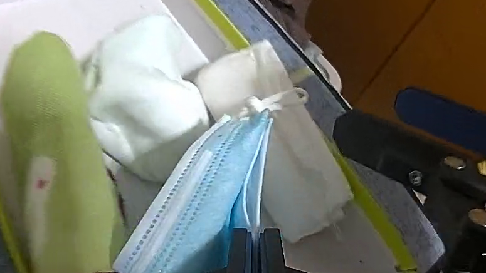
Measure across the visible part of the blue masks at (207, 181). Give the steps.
True size: about 3.3 cm
Edges: (179, 162), (259, 216)
Apparent size = sqrt((259 - 179)^2 + (216 - 162)^2) = 97 px
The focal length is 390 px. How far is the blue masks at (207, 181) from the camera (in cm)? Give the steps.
Distance = focal length * true size / apparent size = 390 * 3.3 / 97 = 13.3 cm
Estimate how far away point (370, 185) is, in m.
0.234
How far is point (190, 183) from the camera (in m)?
0.128
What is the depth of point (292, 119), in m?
0.197
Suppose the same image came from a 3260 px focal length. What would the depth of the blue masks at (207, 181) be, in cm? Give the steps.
Distance = focal length * true size / apparent size = 3260 * 3.3 / 97 = 110.9 cm
